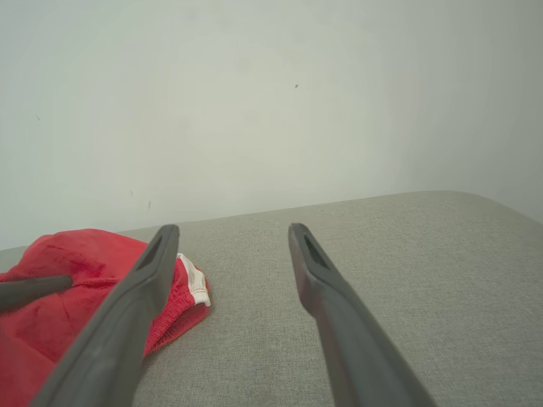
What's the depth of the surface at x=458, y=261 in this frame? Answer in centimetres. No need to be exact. Approximately 31cm.
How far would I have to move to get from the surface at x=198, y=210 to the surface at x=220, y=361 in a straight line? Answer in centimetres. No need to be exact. They're about 45cm apart.
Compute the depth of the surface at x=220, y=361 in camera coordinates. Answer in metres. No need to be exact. The camera is 0.23m from the surface at x=220, y=361.
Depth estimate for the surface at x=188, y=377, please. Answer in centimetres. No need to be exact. It's roughly 22cm from the lens.
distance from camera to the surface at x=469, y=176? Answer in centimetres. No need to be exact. Its depth is about 62cm.
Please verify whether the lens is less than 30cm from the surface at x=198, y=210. no
